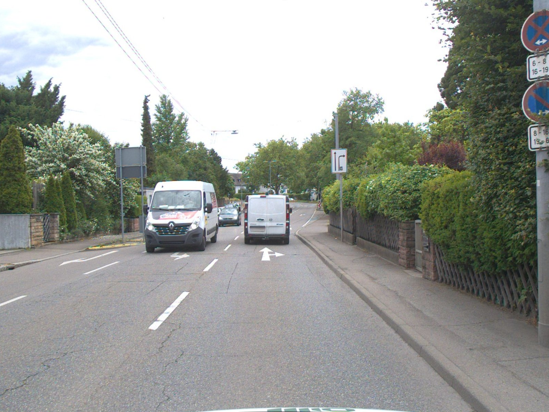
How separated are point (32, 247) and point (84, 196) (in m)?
7.25

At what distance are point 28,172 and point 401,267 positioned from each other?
2095cm

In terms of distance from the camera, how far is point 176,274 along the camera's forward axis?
12.3 m

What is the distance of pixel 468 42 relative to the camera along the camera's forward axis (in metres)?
6.63

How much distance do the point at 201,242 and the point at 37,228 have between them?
715 centimetres

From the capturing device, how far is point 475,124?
7176 mm

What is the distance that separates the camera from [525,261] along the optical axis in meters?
6.65

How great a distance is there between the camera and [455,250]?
866cm

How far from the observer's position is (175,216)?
751 inches

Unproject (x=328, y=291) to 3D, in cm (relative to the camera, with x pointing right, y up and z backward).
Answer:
(95, -143, -971)

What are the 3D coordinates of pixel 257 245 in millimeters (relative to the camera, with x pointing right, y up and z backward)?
(-651, -1431, -20892)

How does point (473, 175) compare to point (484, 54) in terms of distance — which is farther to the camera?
point (473, 175)

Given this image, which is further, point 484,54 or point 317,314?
point 317,314

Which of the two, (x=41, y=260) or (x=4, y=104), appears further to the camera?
(x=4, y=104)

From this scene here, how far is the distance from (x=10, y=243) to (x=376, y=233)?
14.0 m

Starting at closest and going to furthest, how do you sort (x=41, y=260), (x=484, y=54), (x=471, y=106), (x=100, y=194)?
(x=484, y=54)
(x=471, y=106)
(x=41, y=260)
(x=100, y=194)

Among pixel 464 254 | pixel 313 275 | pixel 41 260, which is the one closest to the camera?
pixel 464 254

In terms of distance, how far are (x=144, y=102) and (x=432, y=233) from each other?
164ft

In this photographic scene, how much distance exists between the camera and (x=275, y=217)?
21.5 metres

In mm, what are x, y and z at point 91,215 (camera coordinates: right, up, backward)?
(-9479, -463, -28807)

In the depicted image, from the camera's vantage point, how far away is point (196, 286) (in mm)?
10433

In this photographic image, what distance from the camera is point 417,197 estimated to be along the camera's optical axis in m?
12.0

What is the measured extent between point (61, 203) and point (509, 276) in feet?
69.7
